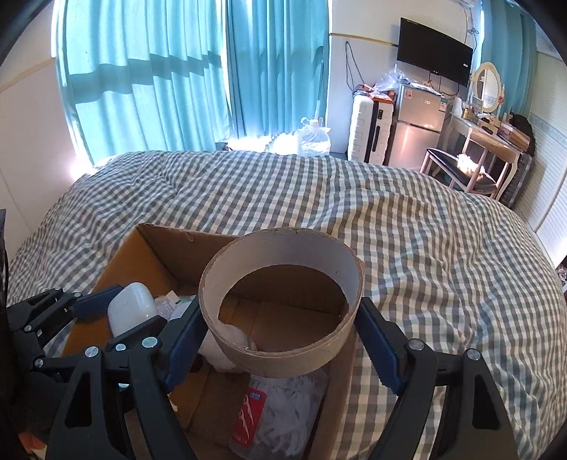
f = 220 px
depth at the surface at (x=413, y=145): 1471 millimeters
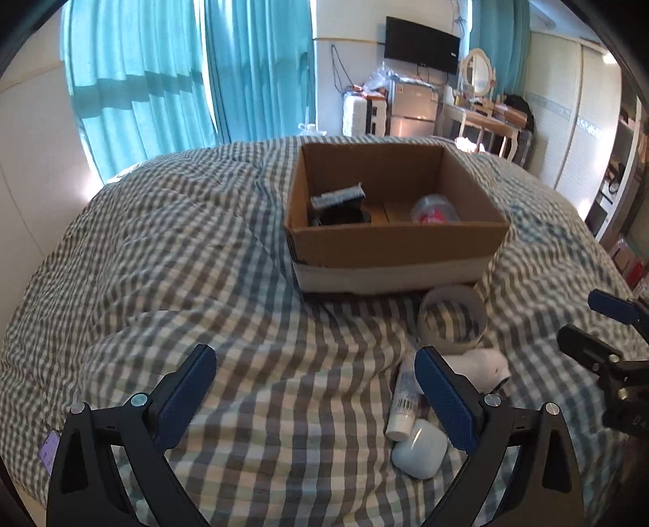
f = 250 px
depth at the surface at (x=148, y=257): 229 millimeters
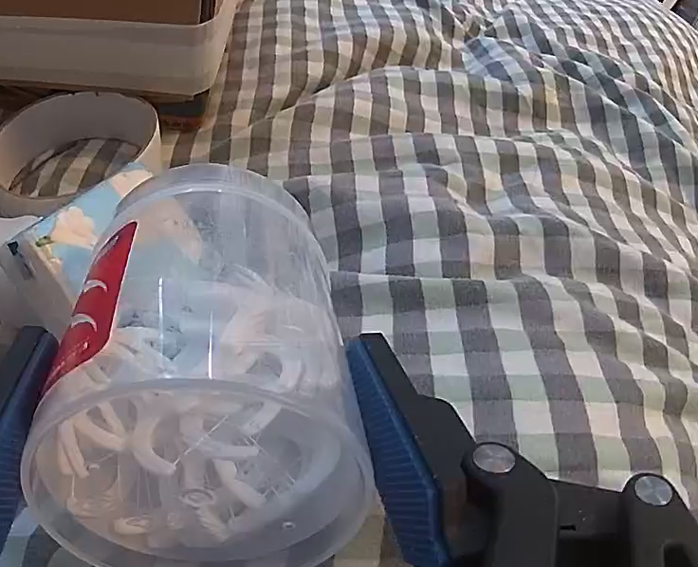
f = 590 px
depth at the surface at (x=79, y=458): 83 millimeters
